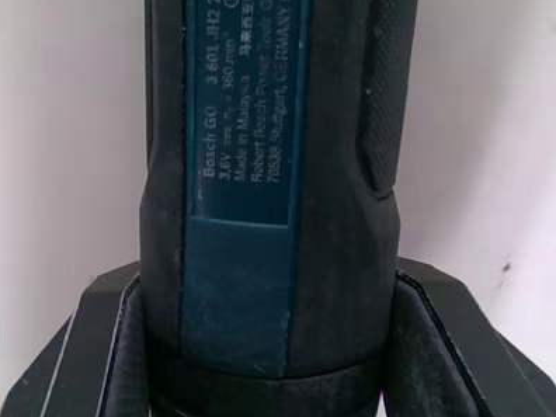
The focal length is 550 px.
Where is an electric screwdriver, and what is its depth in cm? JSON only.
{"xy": [281, 6], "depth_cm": 6.0}
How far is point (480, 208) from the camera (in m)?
0.10
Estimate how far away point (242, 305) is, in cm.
7.0
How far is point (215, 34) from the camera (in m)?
0.06
